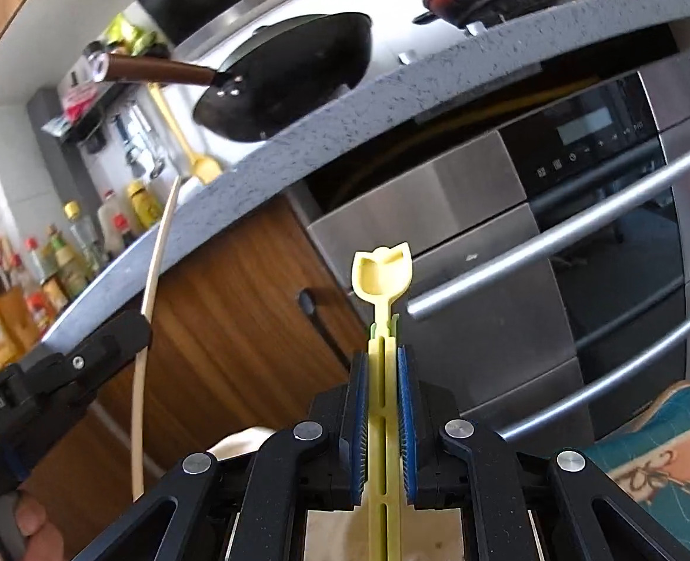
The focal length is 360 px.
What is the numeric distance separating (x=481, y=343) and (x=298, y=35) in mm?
469

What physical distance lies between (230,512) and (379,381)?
0.211 ft

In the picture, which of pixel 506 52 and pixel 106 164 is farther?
pixel 106 164

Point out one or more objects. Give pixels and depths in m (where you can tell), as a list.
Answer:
- wok (290, 70): 0.457 m
- oven (590, 235)

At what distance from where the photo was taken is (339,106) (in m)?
0.27

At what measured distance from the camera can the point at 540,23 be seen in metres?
0.22

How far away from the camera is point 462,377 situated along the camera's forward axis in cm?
38.9

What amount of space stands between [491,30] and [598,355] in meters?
0.40

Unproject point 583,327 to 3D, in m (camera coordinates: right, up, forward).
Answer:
(0.277, -0.057, 0.357)

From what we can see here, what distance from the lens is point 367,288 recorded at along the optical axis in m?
0.14

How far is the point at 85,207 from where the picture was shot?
33.71 inches

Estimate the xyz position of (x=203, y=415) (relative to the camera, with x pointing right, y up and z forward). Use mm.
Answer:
(-197, -184, 447)

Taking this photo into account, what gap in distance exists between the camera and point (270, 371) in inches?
15.95

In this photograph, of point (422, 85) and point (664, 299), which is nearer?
point (422, 85)

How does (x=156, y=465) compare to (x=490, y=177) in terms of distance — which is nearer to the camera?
(x=490, y=177)

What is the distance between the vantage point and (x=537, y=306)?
0.35 m

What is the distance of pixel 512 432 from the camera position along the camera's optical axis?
38.2cm
